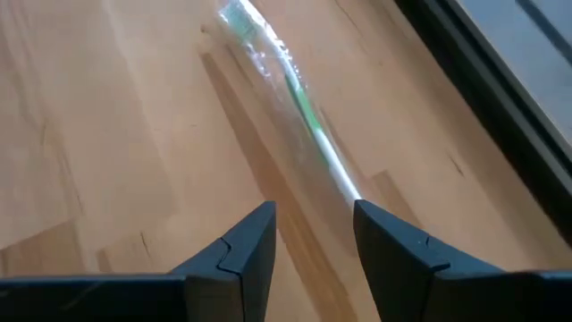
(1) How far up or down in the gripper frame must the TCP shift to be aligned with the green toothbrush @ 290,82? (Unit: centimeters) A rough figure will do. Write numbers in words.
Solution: Four centimetres up
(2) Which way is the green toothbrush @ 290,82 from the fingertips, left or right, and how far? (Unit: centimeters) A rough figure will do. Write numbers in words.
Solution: One centimetre left
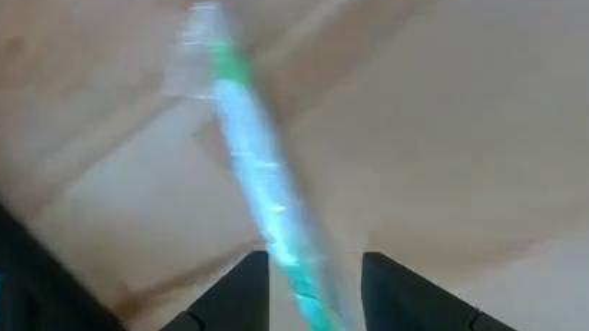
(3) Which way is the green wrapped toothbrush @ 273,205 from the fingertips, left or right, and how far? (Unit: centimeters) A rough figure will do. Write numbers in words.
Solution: One centimetre left
